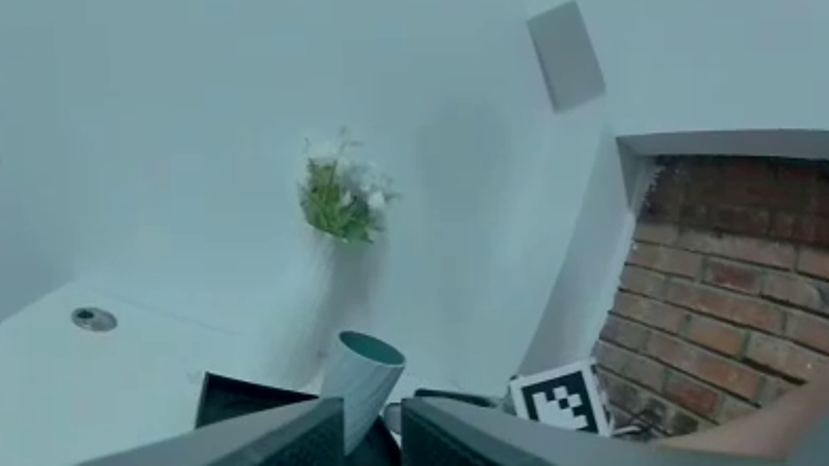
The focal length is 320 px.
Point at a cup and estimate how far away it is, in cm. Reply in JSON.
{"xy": [368, 376], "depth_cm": 29.1}
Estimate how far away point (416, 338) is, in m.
0.66
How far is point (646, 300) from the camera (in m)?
0.55
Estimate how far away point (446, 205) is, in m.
0.63
